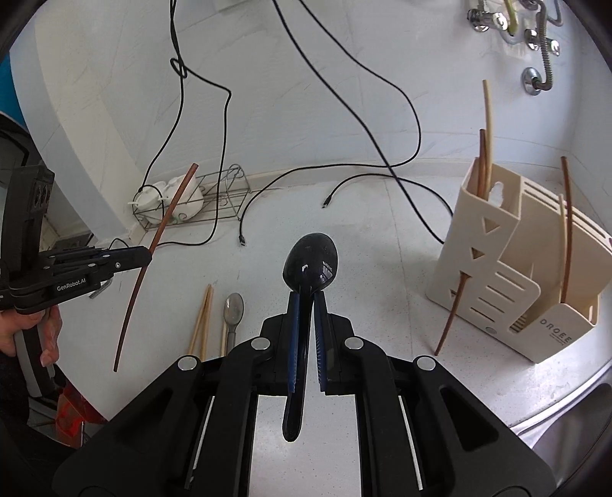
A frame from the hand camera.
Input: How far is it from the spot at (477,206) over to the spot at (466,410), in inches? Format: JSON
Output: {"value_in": 6.2}
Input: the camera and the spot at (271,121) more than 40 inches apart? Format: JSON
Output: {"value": false}
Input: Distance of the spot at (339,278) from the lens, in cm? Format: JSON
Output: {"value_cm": 32.6}
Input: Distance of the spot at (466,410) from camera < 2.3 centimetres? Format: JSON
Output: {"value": false}
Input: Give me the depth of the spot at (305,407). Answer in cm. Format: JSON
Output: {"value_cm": 21.6}
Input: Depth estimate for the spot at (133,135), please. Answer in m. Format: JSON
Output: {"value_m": 0.431}
